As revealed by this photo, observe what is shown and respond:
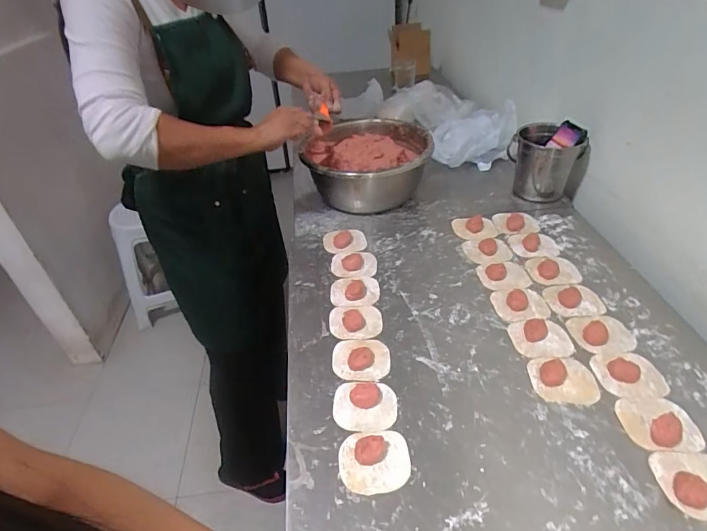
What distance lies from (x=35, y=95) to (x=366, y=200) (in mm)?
1123

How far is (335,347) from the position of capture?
65.7cm

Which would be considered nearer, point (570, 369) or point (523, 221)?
point (570, 369)

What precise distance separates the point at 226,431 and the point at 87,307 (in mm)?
853

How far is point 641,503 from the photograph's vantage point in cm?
46.2

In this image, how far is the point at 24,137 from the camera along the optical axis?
140.6cm

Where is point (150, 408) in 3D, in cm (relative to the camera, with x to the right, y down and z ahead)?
(-81.0, 57.0, 172.0)

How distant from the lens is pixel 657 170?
0.849m

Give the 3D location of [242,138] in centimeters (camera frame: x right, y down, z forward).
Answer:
(-18.9, -21.7, 73.9)

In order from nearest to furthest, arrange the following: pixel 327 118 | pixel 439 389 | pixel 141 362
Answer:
1. pixel 439 389
2. pixel 327 118
3. pixel 141 362

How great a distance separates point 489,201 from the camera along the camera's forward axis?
0.960 m

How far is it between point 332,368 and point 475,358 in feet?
0.678

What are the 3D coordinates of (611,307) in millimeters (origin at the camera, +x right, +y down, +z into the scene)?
(410, 66, 686)

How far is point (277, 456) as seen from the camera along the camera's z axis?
1207 millimetres

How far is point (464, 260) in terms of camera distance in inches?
31.32

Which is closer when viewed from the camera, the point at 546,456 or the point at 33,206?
the point at 546,456

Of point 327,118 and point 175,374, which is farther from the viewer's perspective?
point 175,374

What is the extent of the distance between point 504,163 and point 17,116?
1.474 metres

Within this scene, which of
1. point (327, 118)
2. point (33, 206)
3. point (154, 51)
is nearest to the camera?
point (154, 51)

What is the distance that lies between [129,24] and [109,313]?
4.204 ft

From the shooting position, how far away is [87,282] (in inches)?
65.23

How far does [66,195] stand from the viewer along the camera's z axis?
1.524 meters

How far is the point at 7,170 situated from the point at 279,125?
1237 mm
